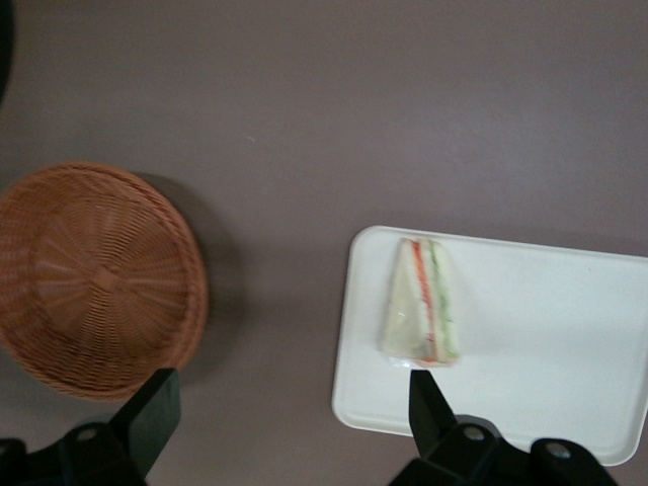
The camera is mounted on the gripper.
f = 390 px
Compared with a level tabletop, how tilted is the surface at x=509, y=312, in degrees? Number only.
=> 0
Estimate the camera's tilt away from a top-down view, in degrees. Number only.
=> 9
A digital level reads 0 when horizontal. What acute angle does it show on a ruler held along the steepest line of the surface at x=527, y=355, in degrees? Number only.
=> 0
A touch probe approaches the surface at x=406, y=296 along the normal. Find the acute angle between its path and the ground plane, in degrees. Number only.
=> 89
